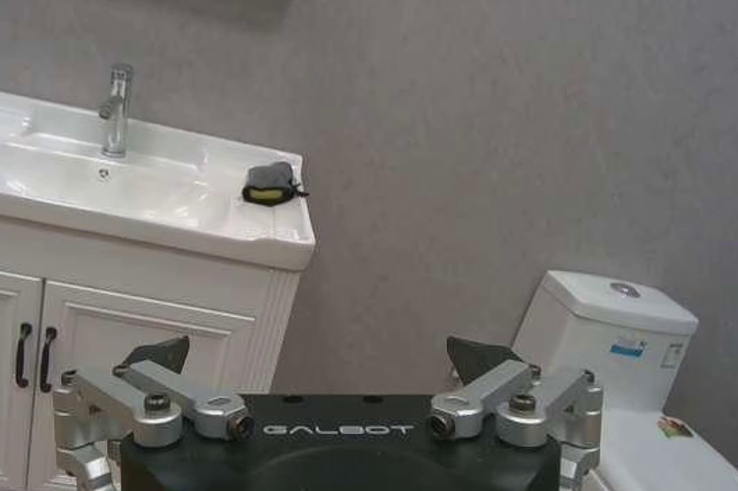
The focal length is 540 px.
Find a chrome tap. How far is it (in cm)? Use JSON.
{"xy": [114, 107], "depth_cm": 104.2}
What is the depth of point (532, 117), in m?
1.231
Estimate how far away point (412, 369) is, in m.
1.447
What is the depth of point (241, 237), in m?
0.801
